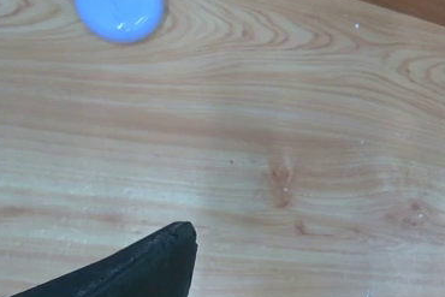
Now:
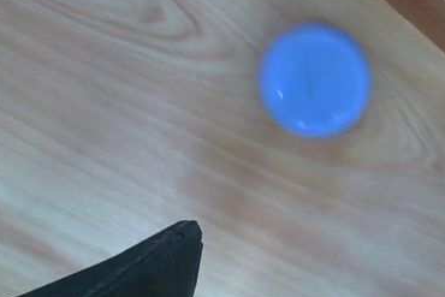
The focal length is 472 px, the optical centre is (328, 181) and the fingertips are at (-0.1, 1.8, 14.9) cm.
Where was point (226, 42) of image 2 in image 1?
[52, 4]
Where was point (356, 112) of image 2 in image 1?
[161, 15]
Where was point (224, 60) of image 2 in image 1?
[55, 16]
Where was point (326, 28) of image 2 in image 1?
out of view
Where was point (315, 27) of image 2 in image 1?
out of view
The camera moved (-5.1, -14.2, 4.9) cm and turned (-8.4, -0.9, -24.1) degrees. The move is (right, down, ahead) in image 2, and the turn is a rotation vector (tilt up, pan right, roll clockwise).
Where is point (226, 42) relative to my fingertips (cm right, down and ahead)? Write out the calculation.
Match in image 1: (52, 4)
Lens distortion: small
With the camera's turn undone = (52, 4) rotated by (8.4, 0.9, 24.1) degrees = (157, -184)
Parallax in y = -184 - 42 = -226 px
Pixels from centre = -184 - 181 = -365 px
Depth = (focal length × move down - pixels from centre × move ahead) / parallax = (472 × (-14.2) - (-365) × 4.9) / (-226) = (-6702.4 - (-1788.5)) / (-226) = -4913.9 / (-226) = 21.7 cm
Right of the camera = (x - centre x) × depth / focal length = (226 - 328) × 21.7 / 472 = -4.7 cm
Down from the camera = (y - centre y) × depth / focal length = (42 - 181) × 21.7 / 472 = -6.4 cm
Offset = (right, down, depth) - fingertips = (-4.7, -6.4, 21.7) - (-0.1, 1.8, 14.9) = (-4.6, -8.2, 6.8) cm
Would closing now pinch that exact spot? no
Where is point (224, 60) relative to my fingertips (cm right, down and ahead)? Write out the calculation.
Match in image 1: (55, 16)
Lens distortion: small
With the camera's turn undone = (55, 16) rotated by (8.4, 0.9, 24.1) degrees = (155, -169)
Parallax in y = -169 - 60 = -229 px
Pixels from centre = -169 - 181 = -350 px
Depth = (focal length × move down - pixels from centre × move ahead) / parallax = (472 × (-14.2) - (-350) × 4.9) / (-229) = (-6702.4 - (-1715)) / (-229) = -4987.4 / (-229) = 21.8 cm
Right of the camera = (x - centre x) × depth / focal length = (224 - 328) × 21.8 / 472 = -4.8 cm
Down from the camera = (y - centre y) × depth / focal length = (60 - 181) × 21.8 / 472 = -5.6 cm
Offset = (right, down, depth) - fingertips = (-4.8, -5.6, 21.8) - (-0.1, 1.8, 14.9) = (-4.7, -7.4, 6.9) cm
Would closing now pinch that exact spot? no
